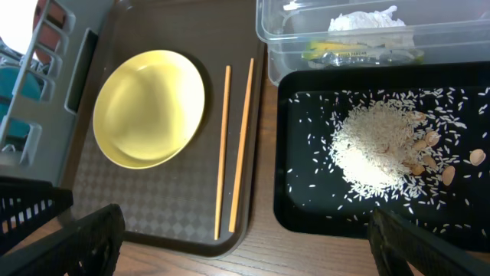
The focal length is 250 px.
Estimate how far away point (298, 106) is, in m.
0.33
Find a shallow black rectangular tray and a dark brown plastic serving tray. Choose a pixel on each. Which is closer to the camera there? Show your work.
Shallow black rectangular tray: at (305, 205), depth ≈ 29.7 cm
Dark brown plastic serving tray: at (164, 195), depth ≈ 34.5 cm
Compare the depths: 29.7 < 34.5
Closer to the camera: shallow black rectangular tray
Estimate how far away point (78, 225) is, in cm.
7.6
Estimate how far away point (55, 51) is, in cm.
37.4
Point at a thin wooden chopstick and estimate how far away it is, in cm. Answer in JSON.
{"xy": [237, 185], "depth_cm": 31.8}
